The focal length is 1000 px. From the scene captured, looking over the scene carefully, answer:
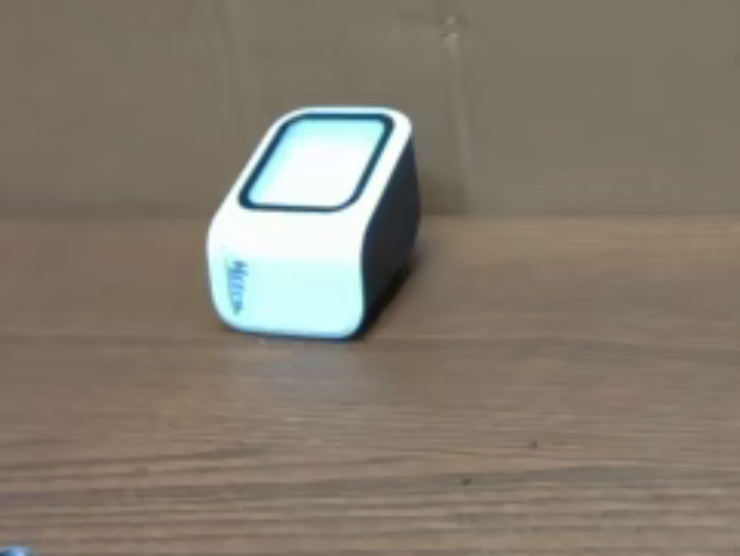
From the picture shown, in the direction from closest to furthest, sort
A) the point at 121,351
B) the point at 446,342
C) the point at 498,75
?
the point at 446,342 → the point at 121,351 → the point at 498,75

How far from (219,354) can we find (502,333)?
149mm

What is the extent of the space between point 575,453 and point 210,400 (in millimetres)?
186

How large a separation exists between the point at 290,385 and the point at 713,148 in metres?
0.294

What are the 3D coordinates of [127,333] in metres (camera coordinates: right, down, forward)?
(-0.132, 0.030, 0.585)

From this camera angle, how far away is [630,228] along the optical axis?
60.4 centimetres

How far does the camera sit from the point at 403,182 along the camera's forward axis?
568mm

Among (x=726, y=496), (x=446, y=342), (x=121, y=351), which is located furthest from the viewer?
(x=121, y=351)

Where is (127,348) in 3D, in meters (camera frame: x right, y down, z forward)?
(-0.127, 0.037, 0.566)

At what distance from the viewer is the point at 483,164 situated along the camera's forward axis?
0.646 m

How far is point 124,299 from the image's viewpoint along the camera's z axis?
623 mm

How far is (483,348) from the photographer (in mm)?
504

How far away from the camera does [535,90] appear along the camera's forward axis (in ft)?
2.007

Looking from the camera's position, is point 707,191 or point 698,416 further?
point 707,191

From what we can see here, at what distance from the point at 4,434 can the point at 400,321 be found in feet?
0.652

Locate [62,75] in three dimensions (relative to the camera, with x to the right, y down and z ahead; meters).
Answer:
(-0.210, -0.142, 0.729)

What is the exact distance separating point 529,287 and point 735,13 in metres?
0.200

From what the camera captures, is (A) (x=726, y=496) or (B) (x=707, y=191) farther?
(B) (x=707, y=191)

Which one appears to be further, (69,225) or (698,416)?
(69,225)

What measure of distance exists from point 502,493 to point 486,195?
29.0 cm

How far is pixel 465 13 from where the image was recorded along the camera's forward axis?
23.91 inches

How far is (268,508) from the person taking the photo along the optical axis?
0.421 metres

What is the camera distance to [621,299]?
52.6 centimetres
